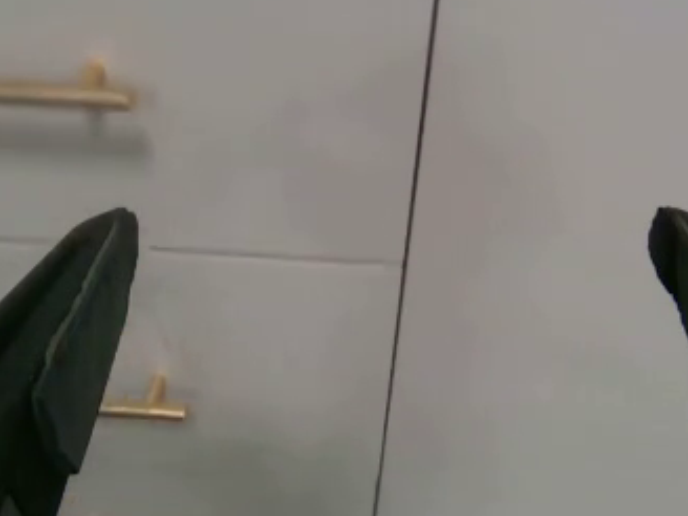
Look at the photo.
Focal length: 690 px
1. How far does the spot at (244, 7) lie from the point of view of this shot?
It's roughly 31.3 cm from the lens.
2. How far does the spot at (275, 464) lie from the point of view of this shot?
It's roughly 58.4 cm from the lens.
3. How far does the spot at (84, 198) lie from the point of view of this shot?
It's roughly 39.0 cm from the lens.
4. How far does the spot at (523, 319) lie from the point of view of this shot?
It's roughly 46.5 cm from the lens.
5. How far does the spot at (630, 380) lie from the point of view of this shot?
It's roughly 51.2 cm from the lens.
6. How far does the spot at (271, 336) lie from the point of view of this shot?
It's roughly 47.1 cm from the lens.
